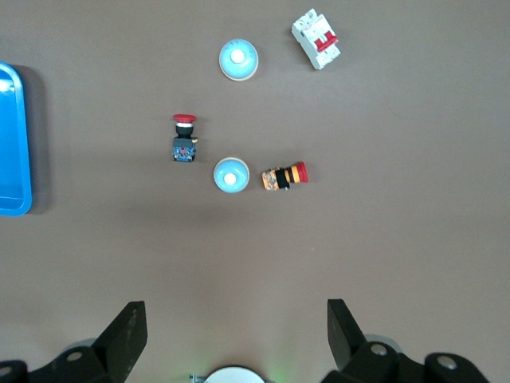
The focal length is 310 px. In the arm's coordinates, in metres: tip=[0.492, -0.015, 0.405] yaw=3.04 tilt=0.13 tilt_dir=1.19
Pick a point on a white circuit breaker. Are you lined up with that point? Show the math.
White circuit breaker: pixel (312, 31)
Spot straight below the gripper: (256, 172)
Offset right in the picture ≈ 0.087 m
Offset up in the picture ≈ 0.218 m
Picture right, in the arm's axes = (cos(yaw), sin(yaw)) = (cos(3.04), sin(3.04)) = (-0.995, 0.101)
Picture up, in the arm's axes = (-sin(yaw), cos(yaw)) = (-0.101, -0.995)
Move = offset right × picture right + offset up × picture up = 0.087 × (-0.995, 0.101) + 0.218 × (-0.101, -0.995) = (-0.109, -0.208) m
Target = tip + move = (0.492, -0.015) + (-0.109, -0.208) = (0.383, -0.223) m
Distance to move = √((-0.109)² + (-0.208)²) = 0.235 m
Lined up (within 0.02 m)? 0.235 ≥ 0.02, so no
